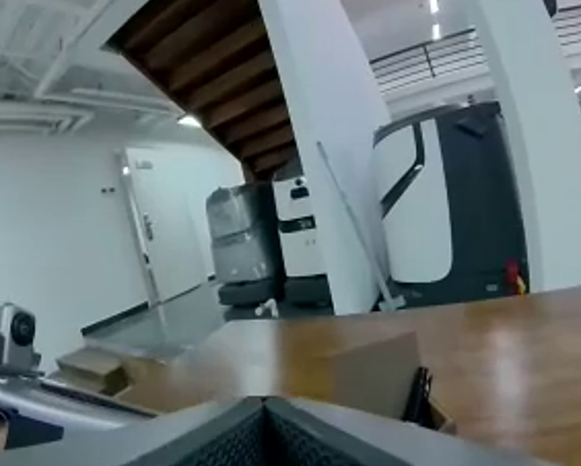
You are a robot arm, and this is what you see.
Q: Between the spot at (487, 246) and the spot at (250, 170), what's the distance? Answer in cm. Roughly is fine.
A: roughly 260 cm
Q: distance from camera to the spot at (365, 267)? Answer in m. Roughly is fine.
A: roughly 1.62 m
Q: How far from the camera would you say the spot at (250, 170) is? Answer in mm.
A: roughly 3393 mm
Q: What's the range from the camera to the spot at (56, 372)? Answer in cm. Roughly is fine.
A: roughly 230 cm
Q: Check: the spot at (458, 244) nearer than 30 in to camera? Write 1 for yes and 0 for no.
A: 0
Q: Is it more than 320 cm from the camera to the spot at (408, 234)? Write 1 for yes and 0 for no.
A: 0
